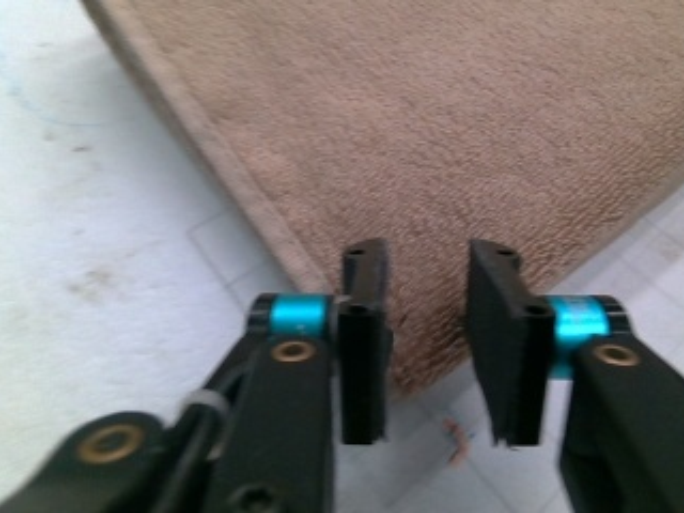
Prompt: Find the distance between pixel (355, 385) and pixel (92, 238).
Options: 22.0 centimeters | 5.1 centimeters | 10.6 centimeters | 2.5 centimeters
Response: 10.6 centimeters

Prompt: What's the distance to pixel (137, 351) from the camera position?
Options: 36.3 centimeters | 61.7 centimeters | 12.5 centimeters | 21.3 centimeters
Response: 12.5 centimeters

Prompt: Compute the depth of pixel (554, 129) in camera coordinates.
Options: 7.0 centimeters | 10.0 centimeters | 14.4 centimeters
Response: 14.4 centimeters

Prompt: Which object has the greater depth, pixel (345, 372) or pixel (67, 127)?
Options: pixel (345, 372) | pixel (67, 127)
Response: pixel (67, 127)

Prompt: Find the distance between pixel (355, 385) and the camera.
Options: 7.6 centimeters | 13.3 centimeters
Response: 7.6 centimeters

